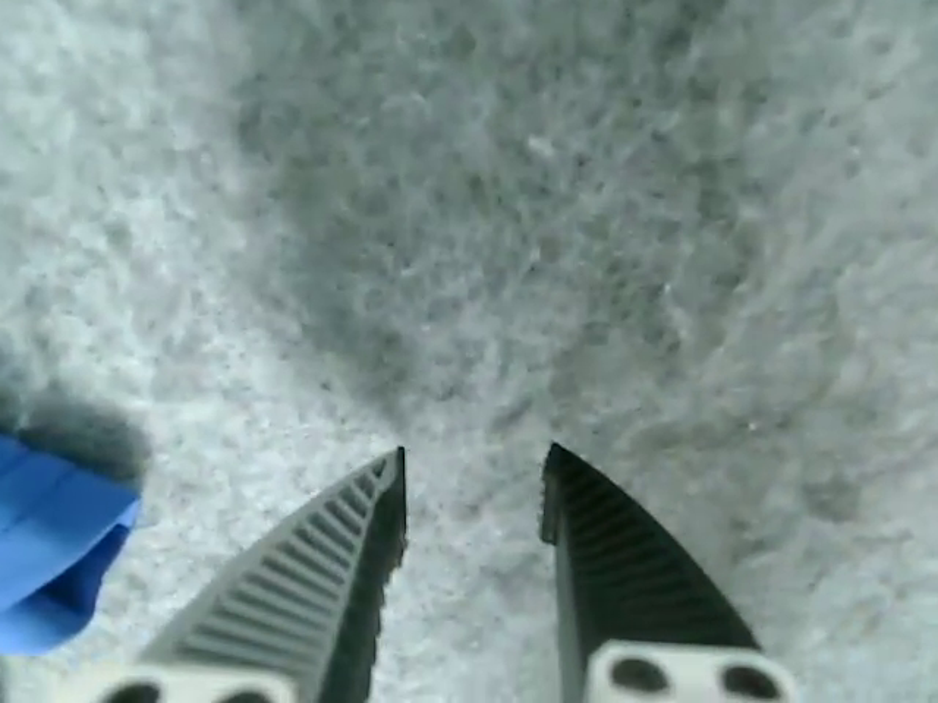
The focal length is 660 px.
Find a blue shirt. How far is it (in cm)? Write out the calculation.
Pixel: (43, 557)
Edges: (70, 460), (70, 637)
Span in pixels = 637 - 460 = 177 px
Actual span: about 3.1 cm
Depth = focal length * actual span / span in pixels = 660 * 3.1 / 177 = 11.6 cm
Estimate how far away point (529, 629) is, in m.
0.172
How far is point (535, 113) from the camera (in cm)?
9.3
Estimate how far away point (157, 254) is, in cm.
10.0
